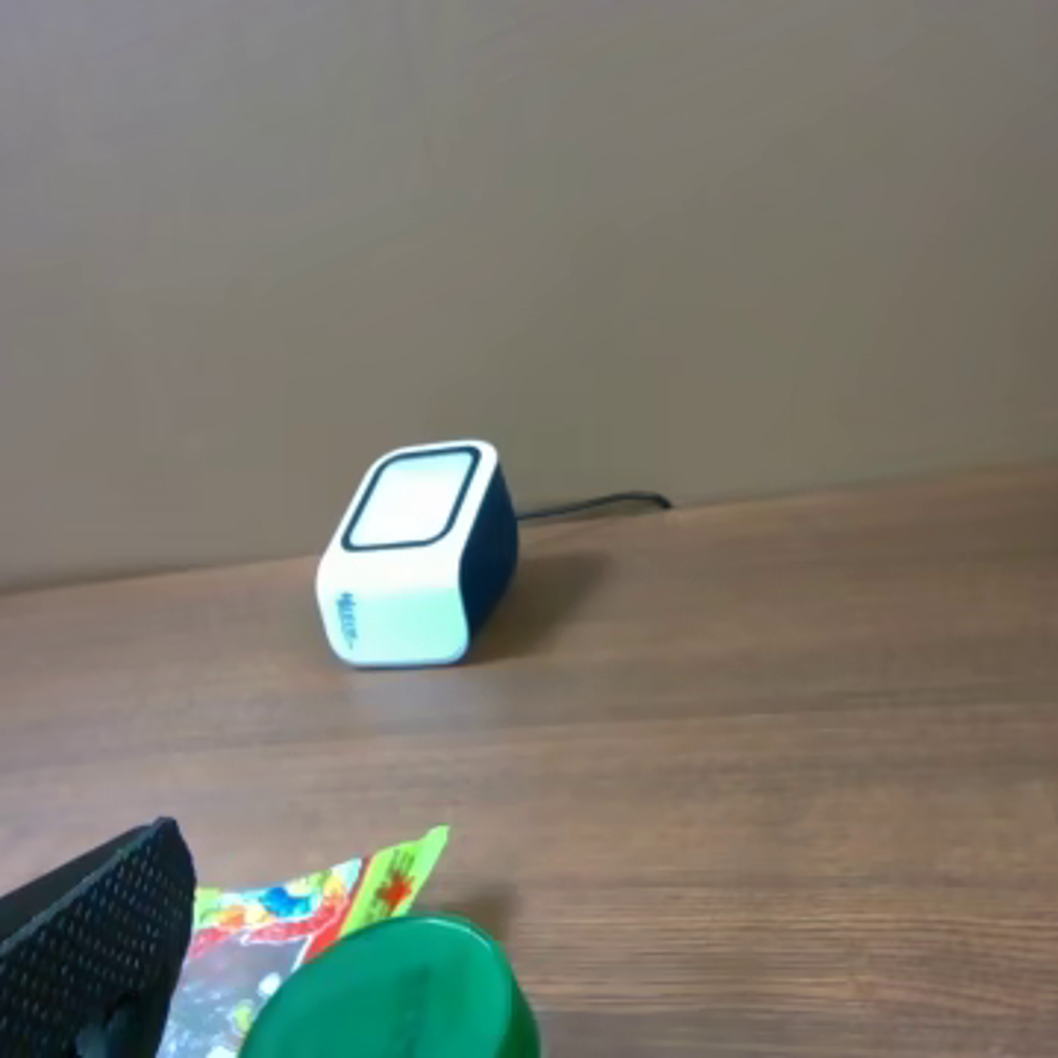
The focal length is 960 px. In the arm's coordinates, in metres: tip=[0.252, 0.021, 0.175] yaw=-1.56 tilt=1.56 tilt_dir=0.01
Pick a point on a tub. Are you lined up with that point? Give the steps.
Tub: at (401, 997)
Going straight down, the gripper lands: below the image
Gap right in the image ≈ -0.080 m
Gap up in the image ≈ 0.083 m
Image right, in the arm's axes = (cos(yaw), sin(yaw)) = (cos(-1.56), sin(-1.56)) = (0.011, -1.000)
Image up, in the arm's axes = (-sin(yaw), cos(yaw)) = (1.000, 0.011)
Move = gap right × image right + gap up × image up = -0.080 × (0.011, -1.000) + 0.083 × (1.000, 0.011) = (0.082, 0.081) m
Goal = tip + move = (0.252, 0.021) + (0.082, 0.081) = (0.334, 0.102) m
Length of the move = √(0.082² + 0.081²) = 0.115 m
Lined up (within 0.02 m)? 0.115 ≥ 0.02, so no
